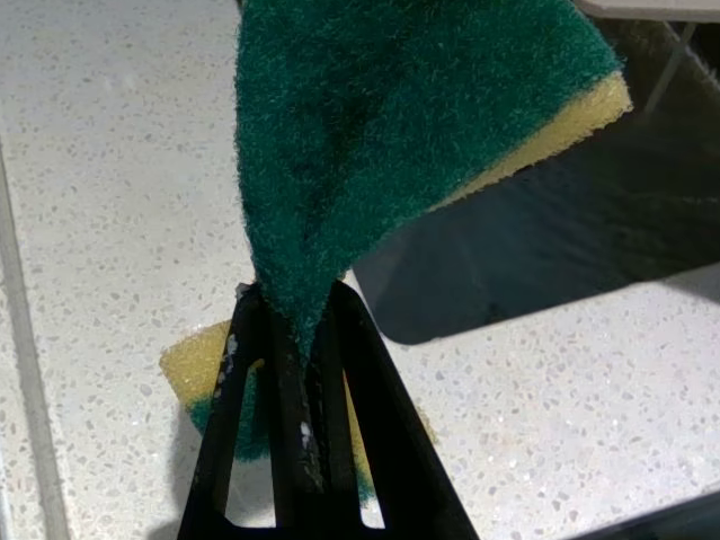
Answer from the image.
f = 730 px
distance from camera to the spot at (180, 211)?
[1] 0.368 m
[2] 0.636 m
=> 1
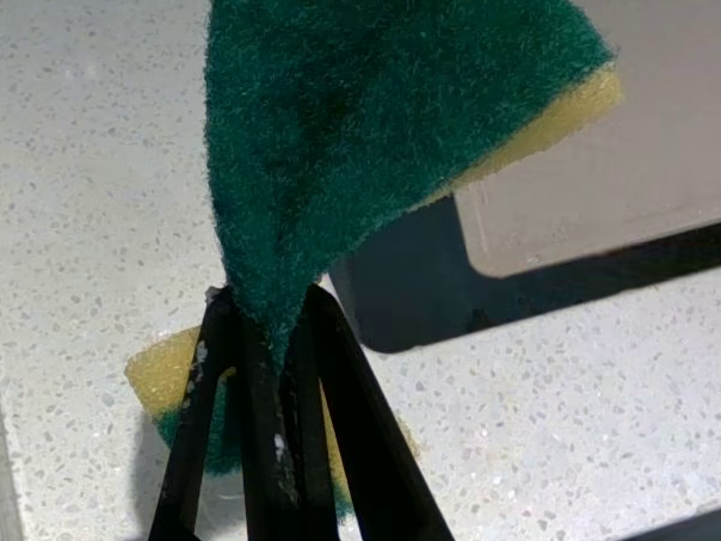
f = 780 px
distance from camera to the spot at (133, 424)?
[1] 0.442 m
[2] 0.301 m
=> 2
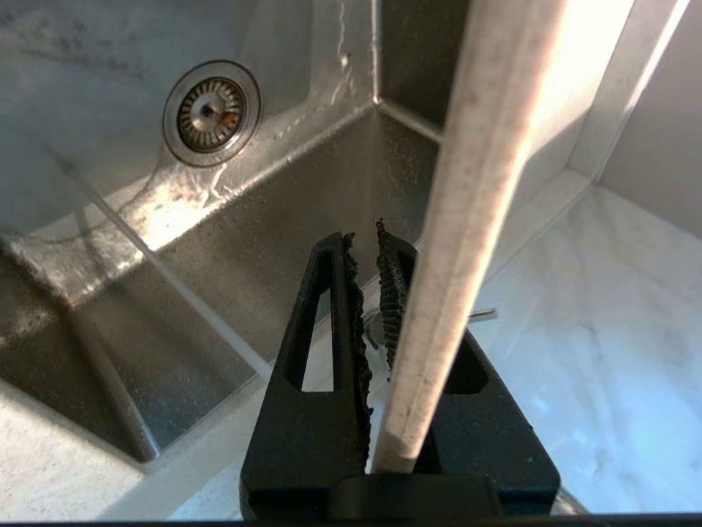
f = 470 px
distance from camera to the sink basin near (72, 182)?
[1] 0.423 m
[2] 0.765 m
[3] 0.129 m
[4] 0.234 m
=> 1
